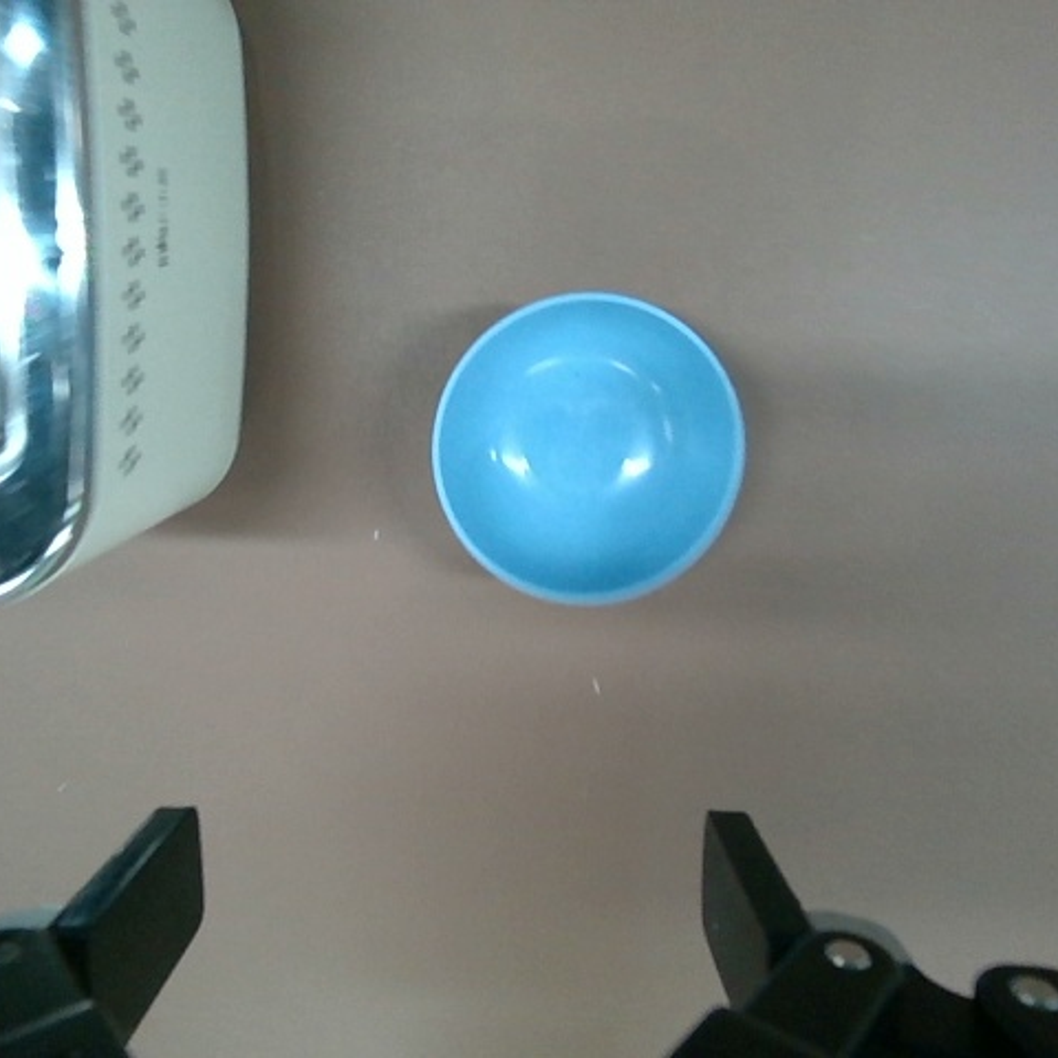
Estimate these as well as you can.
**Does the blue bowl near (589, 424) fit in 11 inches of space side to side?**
Yep.

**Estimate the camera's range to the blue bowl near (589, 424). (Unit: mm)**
403 millimeters.

